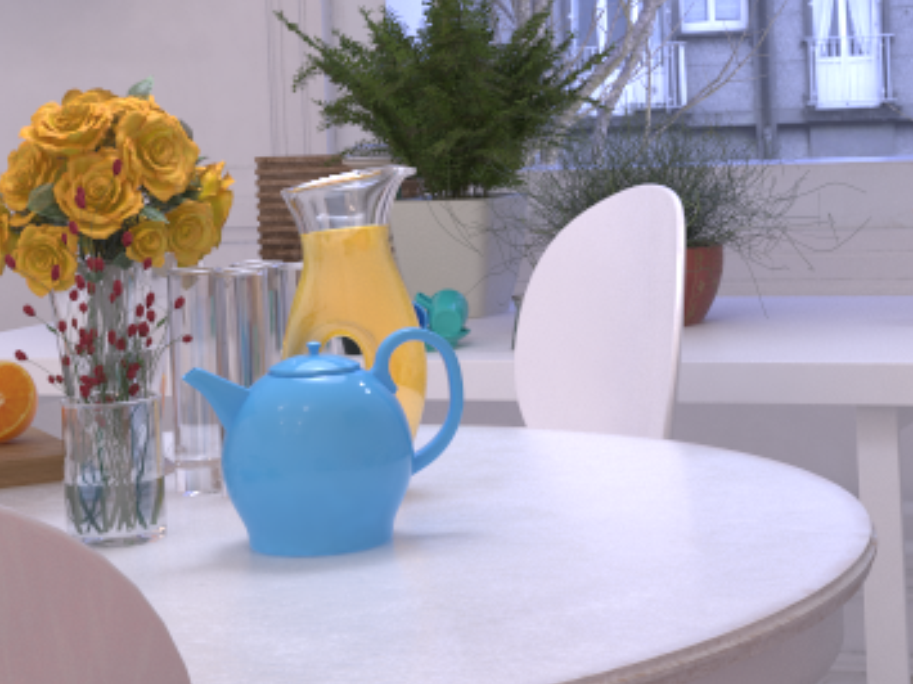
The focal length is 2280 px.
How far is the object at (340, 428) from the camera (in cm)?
167.4
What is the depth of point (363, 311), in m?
1.808
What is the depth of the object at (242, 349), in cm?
191.6
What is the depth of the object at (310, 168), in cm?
368.6
